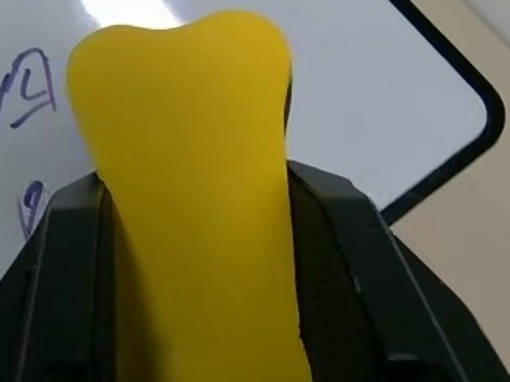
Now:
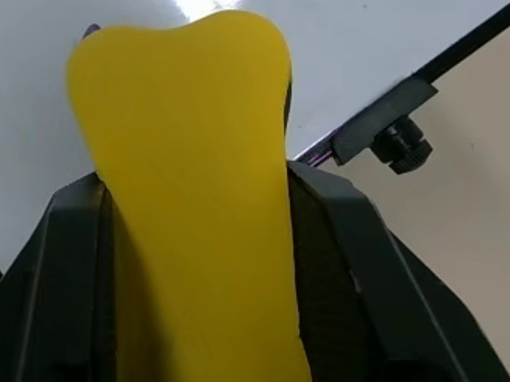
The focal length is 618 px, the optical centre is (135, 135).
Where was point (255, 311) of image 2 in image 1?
moved
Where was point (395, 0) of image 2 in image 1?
[328, 163]
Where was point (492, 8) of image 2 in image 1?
[419, 174]
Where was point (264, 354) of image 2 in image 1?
moved
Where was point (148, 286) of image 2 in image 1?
moved
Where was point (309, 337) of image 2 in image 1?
on the gripper
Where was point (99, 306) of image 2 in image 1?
on the gripper
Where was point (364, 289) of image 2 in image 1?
on the gripper
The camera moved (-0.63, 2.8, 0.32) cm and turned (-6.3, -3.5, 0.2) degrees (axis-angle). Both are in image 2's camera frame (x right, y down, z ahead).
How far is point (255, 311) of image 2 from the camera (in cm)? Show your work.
Match in image 1: it moved, so can't triangulate
Depth by eye ≈ 8.4 cm
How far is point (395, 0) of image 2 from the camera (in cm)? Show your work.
Match in image 1: (328, 163)
Lens distortion: small
Corrected for the turn = (328, 163) rotated by (6.3, 3.5, -0.2) degrees = (371, 94)
Disparity in y = 94 − 0 = 94 px
Pixels from centre = 94 − 135 = -41 px
Depth = (focal length × move down − pixels from centre × move ahead) ÷ disparity = (618 × 2.8 − (-41) × 0.32) ÷ 94 = (1730.4 − (-13.12)) ÷ 94 = 1743.52 ÷ 94 = 18.5 cm
